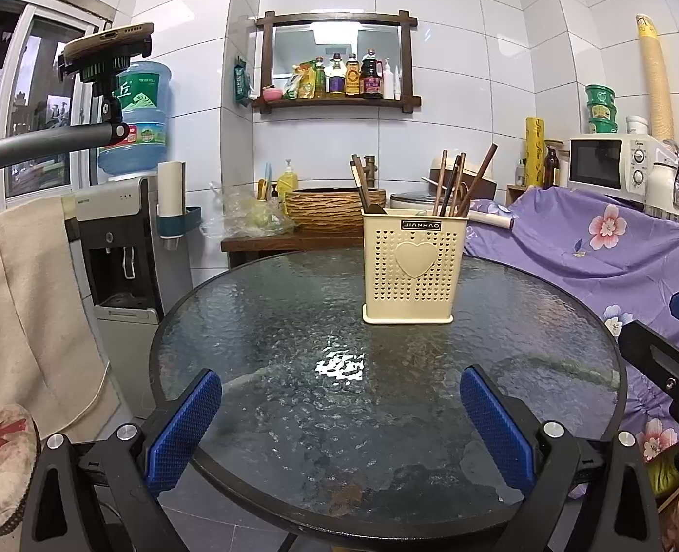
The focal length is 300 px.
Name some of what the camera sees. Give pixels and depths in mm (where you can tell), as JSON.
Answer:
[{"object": "cream utensil holder", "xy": [409, 267], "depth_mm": 386}, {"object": "round glass bench", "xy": [294, 325]}]

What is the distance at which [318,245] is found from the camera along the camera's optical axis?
0.972 m

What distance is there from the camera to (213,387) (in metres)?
0.105

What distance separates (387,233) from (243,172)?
3.361 feet

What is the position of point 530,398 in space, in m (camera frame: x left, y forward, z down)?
(-0.204, 0.253, 0.129)

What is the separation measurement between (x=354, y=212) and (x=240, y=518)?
1.074 m

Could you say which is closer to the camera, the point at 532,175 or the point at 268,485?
the point at 268,485

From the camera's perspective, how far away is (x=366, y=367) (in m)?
0.327

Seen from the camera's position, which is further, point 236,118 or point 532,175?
point 532,175

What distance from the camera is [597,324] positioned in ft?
1.224

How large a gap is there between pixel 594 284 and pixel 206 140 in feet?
4.396

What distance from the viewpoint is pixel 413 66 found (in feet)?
3.780

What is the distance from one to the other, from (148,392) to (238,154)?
100.9 cm

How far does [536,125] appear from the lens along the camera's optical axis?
1.052 meters

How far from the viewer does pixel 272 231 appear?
1022 millimetres

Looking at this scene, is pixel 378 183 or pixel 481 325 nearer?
pixel 481 325

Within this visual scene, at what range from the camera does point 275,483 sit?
181 mm

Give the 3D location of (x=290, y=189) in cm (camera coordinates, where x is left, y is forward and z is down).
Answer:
(21.7, 127.4, -38.0)
